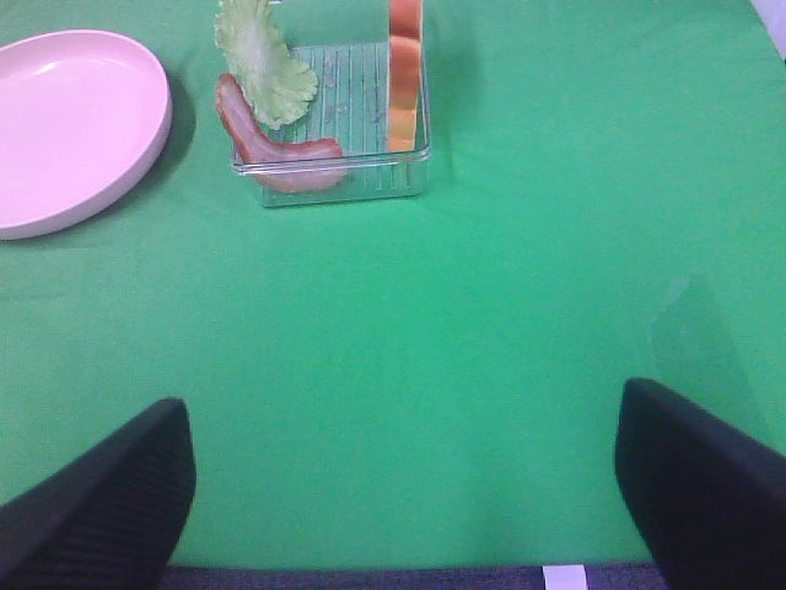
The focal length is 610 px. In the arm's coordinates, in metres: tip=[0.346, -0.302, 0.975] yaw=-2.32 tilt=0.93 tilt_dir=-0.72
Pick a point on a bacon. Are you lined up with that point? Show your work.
Bacon: pixel (254, 146)
Where the gripper would land if it went straight down: (399, 575)
Offset right in the picture: about -0.095 m
Offset up in the picture: about 0.261 m
Picture right, in the arm's axes = (cos(yaw), sin(yaw)) = (cos(-2.32), sin(-2.32)) = (-0.681, -0.732)
Picture up, in the arm's axes = (-sin(yaw), cos(yaw)) = (0.732, -0.681)
Move = offset right * picture right + offset up * picture up = -0.095 * (-0.681, -0.732) + 0.261 * (0.732, -0.681) = (0.256, -0.108) m
Target = tip + move = (0.346, -0.302) + (0.256, -0.108) = (0.602, -0.410) m
Length of the move = sqrt(0.256^2 + (-0.108)^2) = 0.278 m
Lined up (within 0.02 m)? 0.278 >= 0.02, so no
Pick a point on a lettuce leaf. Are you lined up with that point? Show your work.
Lettuce leaf: pixel (279, 82)
Where the gripper would land if it went straight down: (399, 575)
Offset right in the picture: about -0.091 m
Offset up in the picture: about 0.349 m
Picture right, in the arm's axes = (cos(yaw), sin(yaw)) = (cos(-2.32), sin(-2.32)) = (-0.681, -0.732)
Picture up, in the arm's axes = (-sin(yaw), cos(yaw)) = (0.732, -0.681)
Move = offset right * picture right + offset up * picture up = -0.091 * (-0.681, -0.732) + 0.349 * (0.732, -0.681) = (0.317, -0.171) m
Target = tip + move = (0.346, -0.302) + (0.317, -0.171) = (0.663, -0.473) m
Length of the move = sqrt(0.317^2 + (-0.171)^2) = 0.360 m
Lined up (within 0.02 m)? 0.360 >= 0.02, so no
